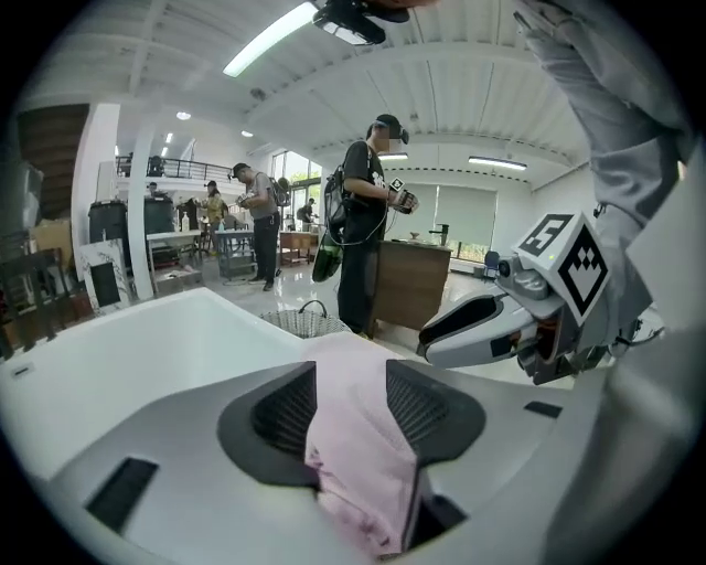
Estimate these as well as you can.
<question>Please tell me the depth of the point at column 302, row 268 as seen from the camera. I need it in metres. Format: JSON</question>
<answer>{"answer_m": 3.30}</answer>
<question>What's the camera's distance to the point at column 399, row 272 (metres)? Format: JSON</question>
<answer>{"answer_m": 1.00}</answer>
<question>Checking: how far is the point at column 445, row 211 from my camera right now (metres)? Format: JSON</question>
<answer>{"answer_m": 4.28}</answer>
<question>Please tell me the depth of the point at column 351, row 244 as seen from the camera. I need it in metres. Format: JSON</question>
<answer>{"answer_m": 0.97}</answer>
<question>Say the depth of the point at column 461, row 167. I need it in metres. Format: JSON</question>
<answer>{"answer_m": 3.31}</answer>
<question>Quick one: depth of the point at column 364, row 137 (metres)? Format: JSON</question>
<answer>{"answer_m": 2.76}</answer>
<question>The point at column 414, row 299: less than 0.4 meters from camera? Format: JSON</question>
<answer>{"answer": false}</answer>
